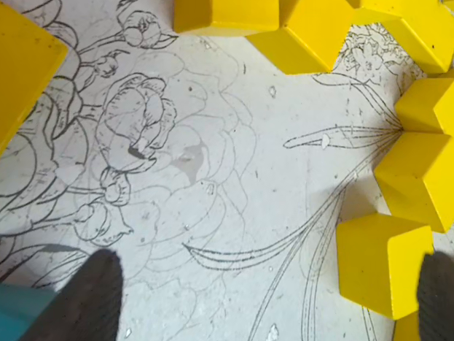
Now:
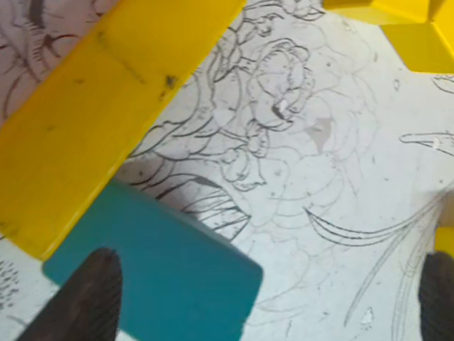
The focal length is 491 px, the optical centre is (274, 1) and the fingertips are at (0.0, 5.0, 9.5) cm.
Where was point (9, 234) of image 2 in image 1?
out of view
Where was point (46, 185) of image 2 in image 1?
out of view
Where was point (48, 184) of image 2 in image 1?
out of view
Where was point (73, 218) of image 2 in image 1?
out of view
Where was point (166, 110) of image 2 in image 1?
out of view
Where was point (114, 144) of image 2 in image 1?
out of view
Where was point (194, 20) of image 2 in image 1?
[2, 85]
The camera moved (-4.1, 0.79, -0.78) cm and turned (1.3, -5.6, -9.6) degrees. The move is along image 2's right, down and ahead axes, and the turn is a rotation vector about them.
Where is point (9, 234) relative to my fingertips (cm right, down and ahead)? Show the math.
Match in image 1: out of view, so can't triangulate
Depth by eye ≈ 12.3 cm
Right of the camera ≈ -6.6 cm
Down from the camera ≈ 5.5 cm
From the fingertips = (right, down, depth) − fingertips = (-6.6, 5.5, 12.3) − (0.0, 5.0, 9.5) = (-6.6, 0.5, 2.8) cm
If I closed now, would that point be between the fingertips? no
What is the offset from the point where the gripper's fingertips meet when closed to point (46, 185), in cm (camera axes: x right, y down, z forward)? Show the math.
Match in image 1: out of view, so can't triangulate
Depth by eye ≈ 12.9 cm
Right of the camera ≈ -6.0 cm
Down from the camera ≈ 4.5 cm
From the fingertips = (right, down, depth) − fingertips = (-6.0, 4.5, 12.9) − (0.0, 5.0, 9.5) = (-6.0, -0.5, 3.4) cm
If I closed now, would that point be between the fingertips? no
